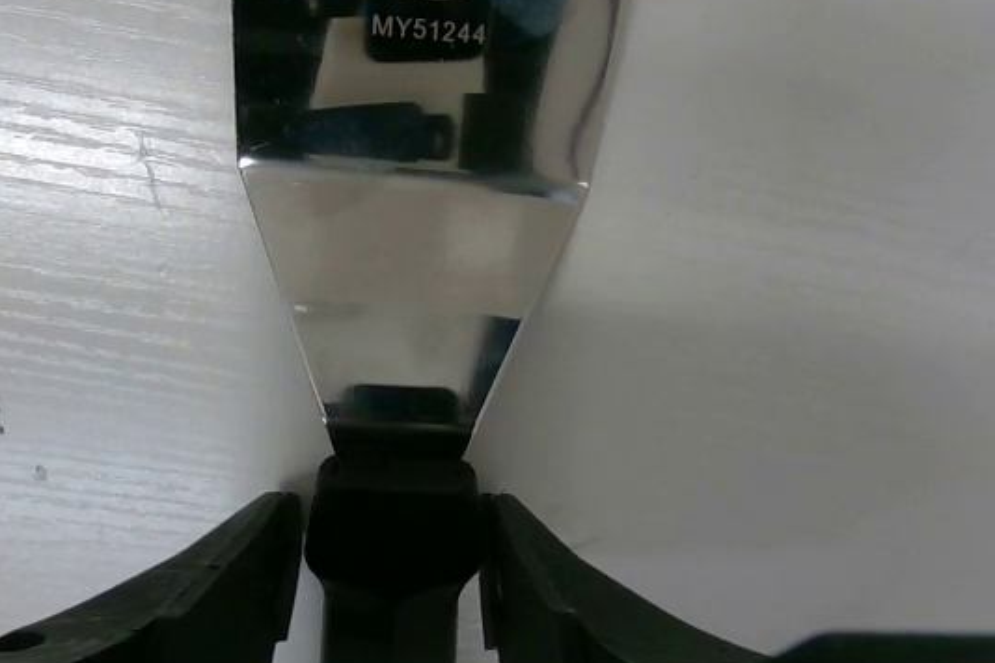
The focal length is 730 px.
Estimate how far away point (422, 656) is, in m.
0.136
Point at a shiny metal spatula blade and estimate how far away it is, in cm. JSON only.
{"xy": [422, 108], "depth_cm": 11.8}
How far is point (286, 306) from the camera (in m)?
0.135
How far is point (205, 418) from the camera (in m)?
0.142
